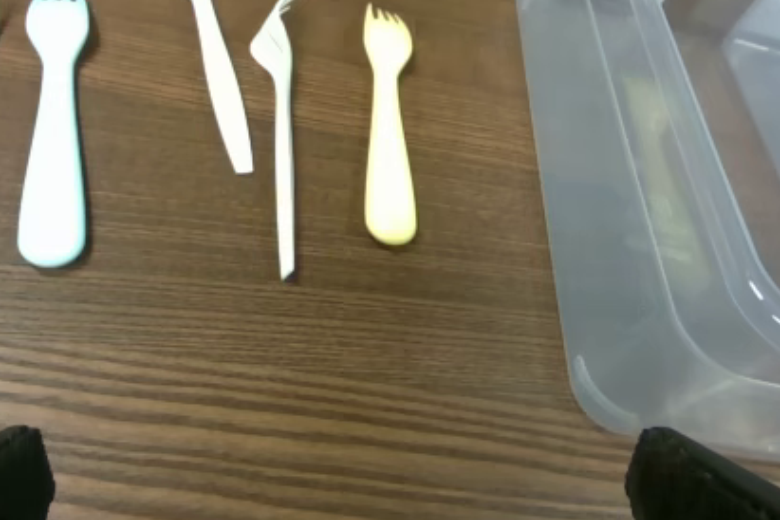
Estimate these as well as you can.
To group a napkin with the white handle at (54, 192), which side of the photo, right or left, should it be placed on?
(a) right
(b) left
(b)
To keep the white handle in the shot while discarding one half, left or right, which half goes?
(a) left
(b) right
(b)
